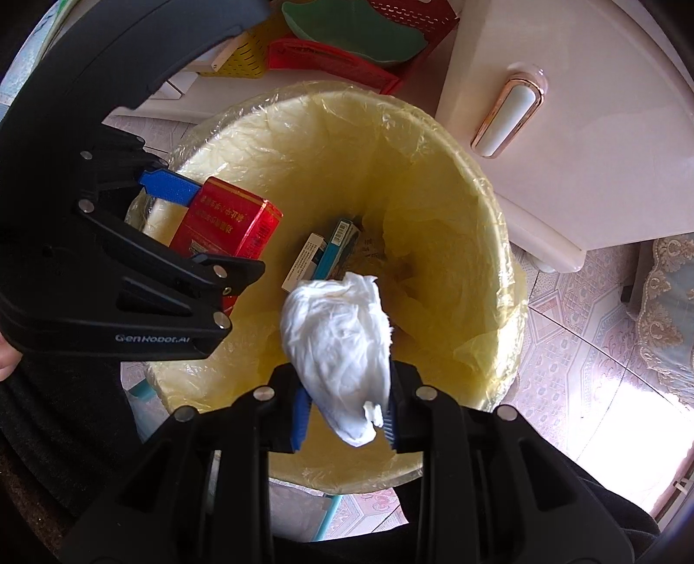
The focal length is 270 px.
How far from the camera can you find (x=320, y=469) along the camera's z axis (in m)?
0.137

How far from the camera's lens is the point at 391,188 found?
188 millimetres

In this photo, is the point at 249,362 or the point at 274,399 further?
the point at 249,362

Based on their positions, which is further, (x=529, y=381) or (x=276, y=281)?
(x=529, y=381)

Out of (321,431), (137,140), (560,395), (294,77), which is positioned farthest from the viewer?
(560,395)

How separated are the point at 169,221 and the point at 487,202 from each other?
20.7 cm

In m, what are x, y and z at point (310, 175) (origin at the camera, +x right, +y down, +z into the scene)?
(-0.033, -0.091, 0.221)

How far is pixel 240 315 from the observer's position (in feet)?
0.804

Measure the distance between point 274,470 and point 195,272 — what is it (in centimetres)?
13.3

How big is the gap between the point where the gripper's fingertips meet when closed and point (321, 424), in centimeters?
9.8

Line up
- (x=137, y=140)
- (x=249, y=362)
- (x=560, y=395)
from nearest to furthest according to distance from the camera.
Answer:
(x=137, y=140), (x=249, y=362), (x=560, y=395)

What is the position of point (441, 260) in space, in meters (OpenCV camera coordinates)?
(0.068, -0.013, 0.185)

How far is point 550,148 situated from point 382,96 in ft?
0.491

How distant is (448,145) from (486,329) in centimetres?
9.6

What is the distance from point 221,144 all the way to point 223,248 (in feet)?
0.248

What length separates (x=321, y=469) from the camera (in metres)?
0.137

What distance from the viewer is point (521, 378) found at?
38.4cm

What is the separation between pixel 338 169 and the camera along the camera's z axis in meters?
0.210

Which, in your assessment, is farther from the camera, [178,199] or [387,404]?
[178,199]

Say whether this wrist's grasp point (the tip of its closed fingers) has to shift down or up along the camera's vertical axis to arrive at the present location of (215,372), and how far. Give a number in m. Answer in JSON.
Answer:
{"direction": "down", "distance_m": 0.040}

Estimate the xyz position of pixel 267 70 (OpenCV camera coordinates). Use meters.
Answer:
(-0.136, -0.353, 0.336)

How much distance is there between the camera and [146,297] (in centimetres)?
6.3

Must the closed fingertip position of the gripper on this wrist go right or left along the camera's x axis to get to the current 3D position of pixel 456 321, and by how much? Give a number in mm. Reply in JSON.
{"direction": "right", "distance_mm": 69}

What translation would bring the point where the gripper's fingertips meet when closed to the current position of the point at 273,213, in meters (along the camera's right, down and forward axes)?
(-0.043, -0.073, 0.015)

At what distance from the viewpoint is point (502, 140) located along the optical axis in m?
0.174

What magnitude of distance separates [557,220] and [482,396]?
0.266m

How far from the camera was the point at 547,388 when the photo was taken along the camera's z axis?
1.230ft
